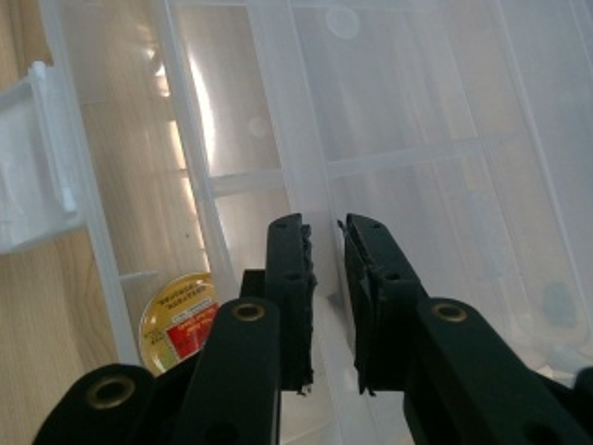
Tell me the distance between the camera and the surface at 143,290. Report lengths in centimetres.
24.3 centimetres
How far does the surface at 71,355 lie from the point of view of this shot, in centimetres?
22.1 centimetres
Depth to the surface at 0,240, please. Report lengths in centimetres.
16.9 centimetres
how far is the surface at 41,25 from the surface at 0,240 in real life
Report lengths in centimetres.
15.7 centimetres
What depth does the camera see the surface at 165,321 at, in centimetres?
21.8 centimetres
What's the distance from my viewpoint to the surface at 410,325, in centimetres?
7.5 centimetres
Depth of the surface at 41,25 from the viewer, in centimetres?
24.8 centimetres
